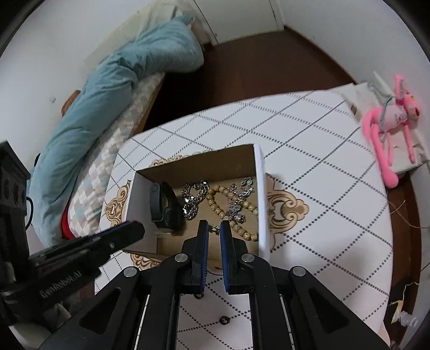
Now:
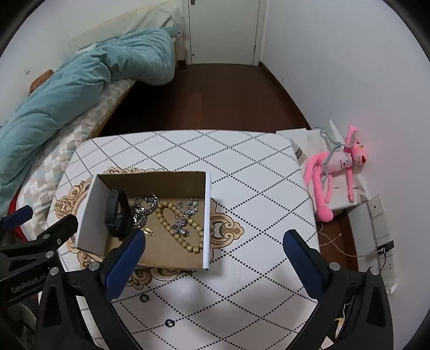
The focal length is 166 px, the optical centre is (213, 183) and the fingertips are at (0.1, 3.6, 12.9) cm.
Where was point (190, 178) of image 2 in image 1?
[238, 155]
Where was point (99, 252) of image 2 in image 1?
[150, 250]
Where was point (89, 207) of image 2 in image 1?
[131, 206]
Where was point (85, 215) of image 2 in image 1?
[128, 215]
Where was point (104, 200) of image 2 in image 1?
[147, 197]
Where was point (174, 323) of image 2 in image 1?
[229, 320]
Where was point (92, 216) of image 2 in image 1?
[137, 214]
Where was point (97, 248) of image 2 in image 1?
[147, 246]
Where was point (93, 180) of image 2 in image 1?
[133, 178]
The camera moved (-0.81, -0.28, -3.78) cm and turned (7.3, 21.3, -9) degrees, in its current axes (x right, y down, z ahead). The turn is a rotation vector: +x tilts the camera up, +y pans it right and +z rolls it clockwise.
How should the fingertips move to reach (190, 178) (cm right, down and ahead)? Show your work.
Match in image 1: (238, 155)
Lens distortion: small
Without the rotation = (238, 155) rotated by (-7.3, -21.3, 9) degrees = (178, 176)
Parallax in x = 178 − 190 = -12 px
Pixels from centre = 178 − 213 = -35 px
Depth = (focal length × move right − pixels from centre × move ahead) ÷ parallax = (166 × (-0.81) − (-35) × (-3.78)) ÷ (-12) = (-134.46 − 132.3) ÷ (-12) = -266.76 ÷ (-12) = 22.2 cm
Right of the camera = (x − centre x) × depth ÷ focal length = (190 − 213) × 22.2 ÷ 166 = -3.1 cm
Down from the camera = (y − centre y) × depth ÷ focal length = (178 − 183) × 22.2 ÷ 166 = -0.7 cm
From the fingertips = (right, down, depth) − fingertips = (-3.1, -0.7, 22.2) − (0.1, 3.6, 12.9) = (-3.2, -4.3, 9.3) cm
Would closing now pinch that exact spot? no
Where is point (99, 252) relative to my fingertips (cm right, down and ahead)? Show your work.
Match in image 1: (150, 250)
Lens distortion: too large to triangulate
Depth by eye ≈ 19.9 cm
Right of the camera ≈ -18.1 cm
Down from the camera ≈ 10.9 cm
From the fingertips = (right, down, depth) − fingertips = (-18.1, 10.9, 19.9) − (0.1, 3.6, 12.9) = (-18.2, 7.3, 7.0) cm
Would closing now pinch that exact spot? no
